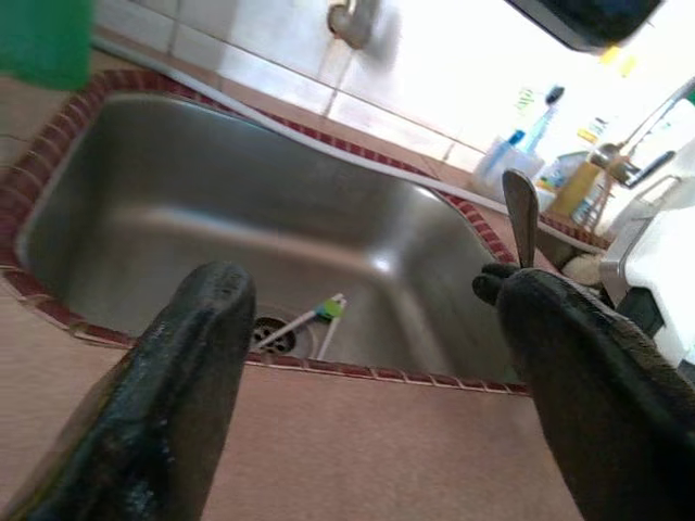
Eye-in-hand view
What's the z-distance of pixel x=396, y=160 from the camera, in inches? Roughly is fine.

I'd estimate 21 inches.

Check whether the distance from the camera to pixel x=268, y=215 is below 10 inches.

No

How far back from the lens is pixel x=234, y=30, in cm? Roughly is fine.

Roughly 47 centimetres from the viewpoint.

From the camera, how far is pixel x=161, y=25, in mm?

Pixel x=161, y=25 sits about 449 millimetres away.

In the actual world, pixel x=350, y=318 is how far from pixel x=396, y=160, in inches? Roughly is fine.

Approximately 8 inches.

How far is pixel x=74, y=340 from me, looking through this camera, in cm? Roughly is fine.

Approximately 17 centimetres.

